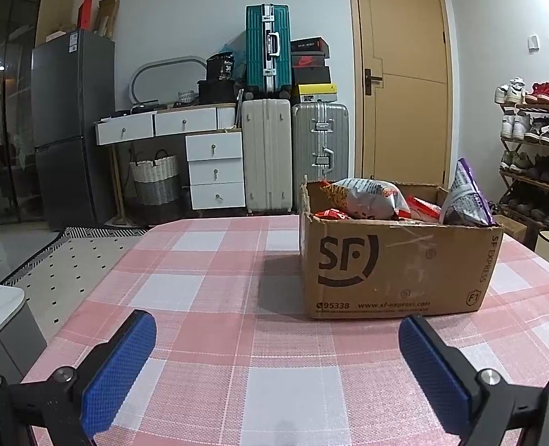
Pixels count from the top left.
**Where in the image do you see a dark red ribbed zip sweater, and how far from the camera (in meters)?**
No dark red ribbed zip sweater in view.

**What distance separates the wooden door from the camera?**
2.26 metres.

**Where in the image do you see the pink checked tablecloth, and how far from the camera (in meters)?**
(285, 387), 0.20 metres

**Does the photo show a white drawer desk?**
Yes.

**Point to the brown SF Express cardboard box, then give the depth in meters.**
(398, 268), 0.25 metres

**Roughly how far is the spot at pixel (358, 211) from the spot at pixel (169, 133) in the actual scene?**
1.71 metres.

